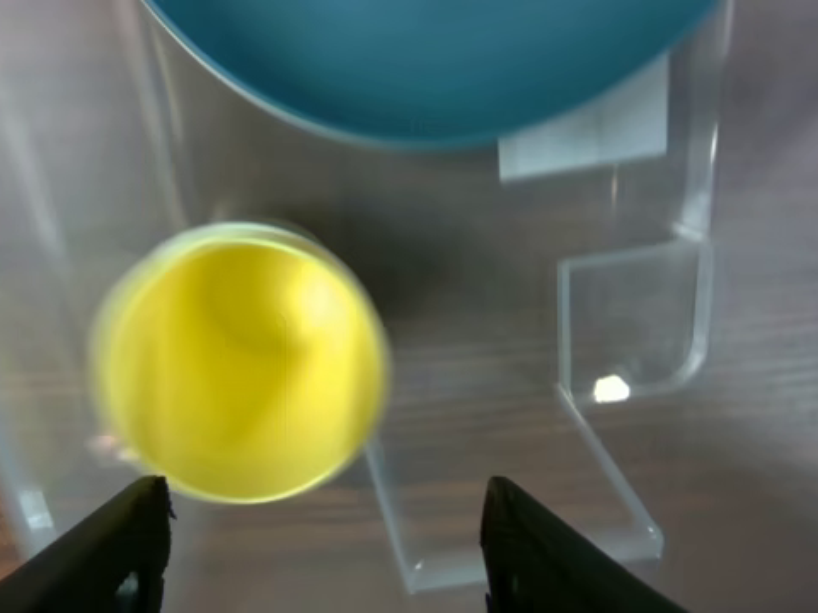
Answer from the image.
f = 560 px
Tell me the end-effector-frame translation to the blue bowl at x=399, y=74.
right 26 mm / up 60 mm / forward 154 mm
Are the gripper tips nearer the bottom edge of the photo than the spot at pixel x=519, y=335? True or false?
true
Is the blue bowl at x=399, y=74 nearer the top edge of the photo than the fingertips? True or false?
true
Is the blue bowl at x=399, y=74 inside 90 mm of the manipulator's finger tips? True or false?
false
